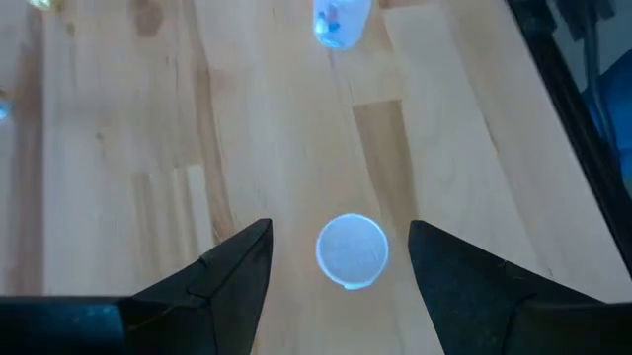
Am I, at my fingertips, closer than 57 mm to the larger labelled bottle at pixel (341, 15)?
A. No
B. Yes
A. No
